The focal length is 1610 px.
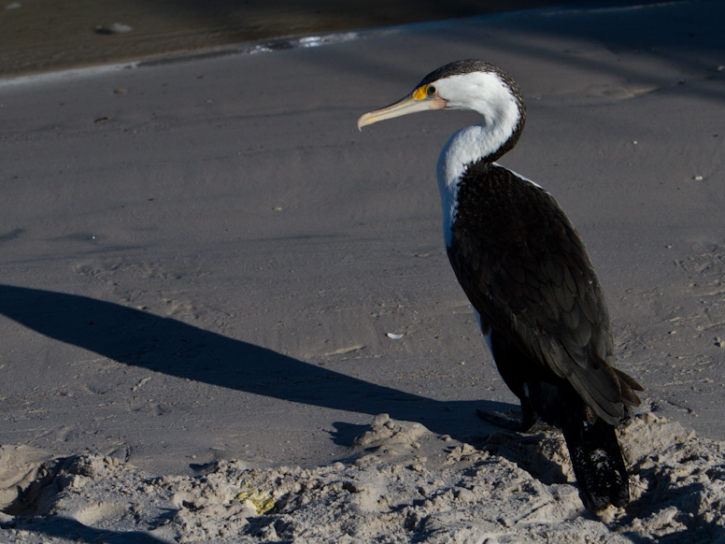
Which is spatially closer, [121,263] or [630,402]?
[630,402]

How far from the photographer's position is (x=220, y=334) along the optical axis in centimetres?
868

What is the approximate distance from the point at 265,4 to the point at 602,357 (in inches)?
642

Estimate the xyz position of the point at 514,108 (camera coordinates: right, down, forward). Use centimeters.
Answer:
(67, -72, 716)

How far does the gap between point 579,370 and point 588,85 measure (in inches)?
352

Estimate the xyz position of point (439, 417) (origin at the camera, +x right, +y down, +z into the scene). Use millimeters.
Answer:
(350, 659, 7309)

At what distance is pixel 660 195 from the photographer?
11.0 m

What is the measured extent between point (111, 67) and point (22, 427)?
35.7ft

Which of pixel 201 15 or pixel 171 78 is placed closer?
pixel 171 78

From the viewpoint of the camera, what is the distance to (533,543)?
5.30 metres

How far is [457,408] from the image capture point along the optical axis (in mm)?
7485

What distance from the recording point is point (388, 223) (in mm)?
10766

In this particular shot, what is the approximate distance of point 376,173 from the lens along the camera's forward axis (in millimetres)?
11969

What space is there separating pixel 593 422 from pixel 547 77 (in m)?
9.46

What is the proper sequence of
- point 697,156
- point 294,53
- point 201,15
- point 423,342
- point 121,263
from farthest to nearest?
1. point 201,15
2. point 294,53
3. point 697,156
4. point 121,263
5. point 423,342

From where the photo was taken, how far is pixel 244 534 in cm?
535

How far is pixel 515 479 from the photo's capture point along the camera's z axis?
5.99m

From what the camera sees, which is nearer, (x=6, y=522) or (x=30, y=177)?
(x=6, y=522)

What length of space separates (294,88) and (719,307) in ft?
24.6

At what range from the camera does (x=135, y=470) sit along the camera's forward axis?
620cm

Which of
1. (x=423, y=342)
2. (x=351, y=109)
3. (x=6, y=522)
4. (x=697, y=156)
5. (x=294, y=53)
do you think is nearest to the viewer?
(x=6, y=522)

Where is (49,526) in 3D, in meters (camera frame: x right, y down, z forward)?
(-1.05, 0.86, 5.42)

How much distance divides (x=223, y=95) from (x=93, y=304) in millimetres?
6266
